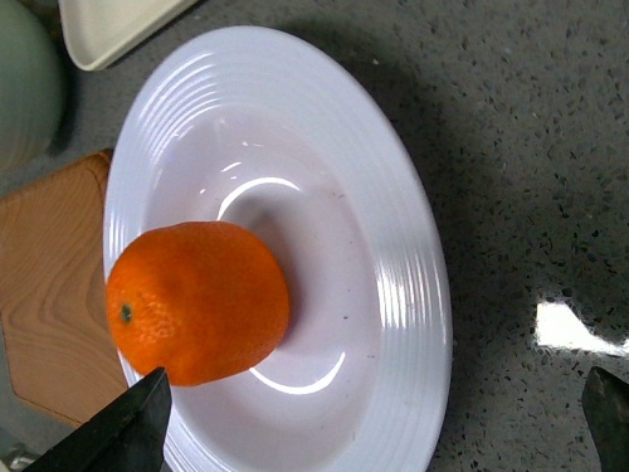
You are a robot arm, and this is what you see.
**Question:** Which way, left or right, should you tell someone standing behind the camera and facing the same way to turn so the orange at (196, 292) is straight ahead?
**Answer:** left

**Question:** If a wipe transition reveals the image starting from the right edge, is the gripper revealed before or after the orange at (196, 292)?
**Answer:** before

